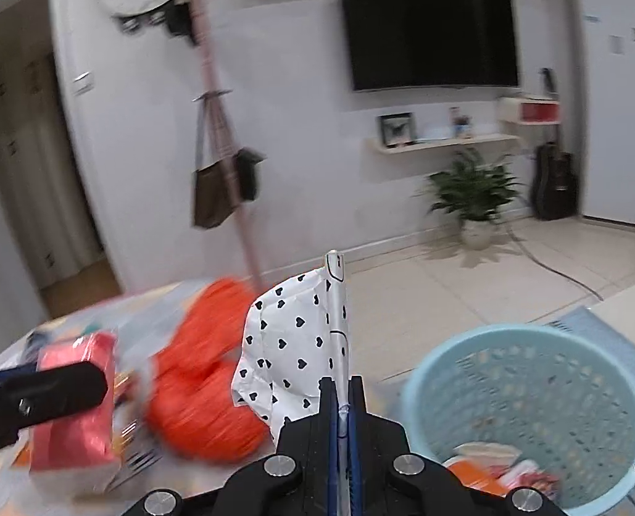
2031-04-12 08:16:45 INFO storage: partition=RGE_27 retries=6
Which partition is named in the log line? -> The log line names partition RGE_27.
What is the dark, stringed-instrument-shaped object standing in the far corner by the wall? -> It is a guitar.
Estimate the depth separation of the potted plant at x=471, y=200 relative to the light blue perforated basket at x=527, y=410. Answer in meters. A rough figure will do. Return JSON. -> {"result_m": 1.4}
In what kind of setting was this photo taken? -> A room in a home
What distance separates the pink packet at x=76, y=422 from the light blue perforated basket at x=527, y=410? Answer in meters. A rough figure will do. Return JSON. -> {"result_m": 0.5}
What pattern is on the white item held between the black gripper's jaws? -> It has a pattern of small black hearts.
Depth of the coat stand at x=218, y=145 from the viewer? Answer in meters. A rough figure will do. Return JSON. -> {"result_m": 1.5}
